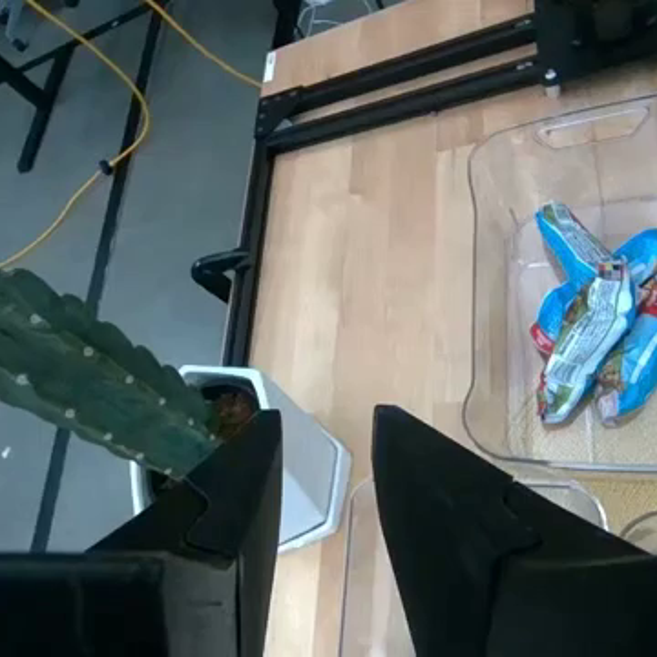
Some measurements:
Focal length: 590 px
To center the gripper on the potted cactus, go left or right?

Left.

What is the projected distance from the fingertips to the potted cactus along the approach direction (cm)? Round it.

The potted cactus: 17 cm.

